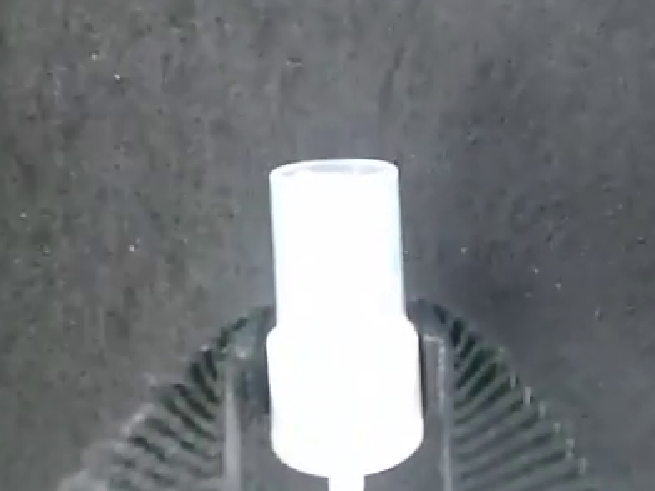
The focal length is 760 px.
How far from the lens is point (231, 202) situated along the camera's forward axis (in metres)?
0.158

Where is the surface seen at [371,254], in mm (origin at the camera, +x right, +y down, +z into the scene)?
(7, 1, 112)

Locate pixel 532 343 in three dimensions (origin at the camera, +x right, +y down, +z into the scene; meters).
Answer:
(0.042, 0.020, 0.155)

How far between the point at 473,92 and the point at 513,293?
0.042 metres

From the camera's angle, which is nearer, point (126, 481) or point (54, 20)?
point (126, 481)

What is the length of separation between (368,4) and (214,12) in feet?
0.102

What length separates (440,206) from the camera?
0.153 m

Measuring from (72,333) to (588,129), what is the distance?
11.5cm

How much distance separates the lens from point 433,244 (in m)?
0.154

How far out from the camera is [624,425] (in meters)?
0.155

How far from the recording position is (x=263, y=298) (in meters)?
0.160

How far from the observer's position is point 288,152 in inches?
6.12

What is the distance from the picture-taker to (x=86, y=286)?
0.536ft

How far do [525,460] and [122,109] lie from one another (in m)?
0.108

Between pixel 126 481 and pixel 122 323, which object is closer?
pixel 126 481

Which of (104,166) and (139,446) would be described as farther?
(104,166)

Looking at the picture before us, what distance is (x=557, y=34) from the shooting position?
0.481ft

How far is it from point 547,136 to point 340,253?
6.1 cm

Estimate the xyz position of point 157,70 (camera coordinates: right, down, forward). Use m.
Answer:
(-0.034, -0.035, 0.157)

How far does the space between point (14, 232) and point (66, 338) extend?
24 millimetres

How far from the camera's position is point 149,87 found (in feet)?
0.516
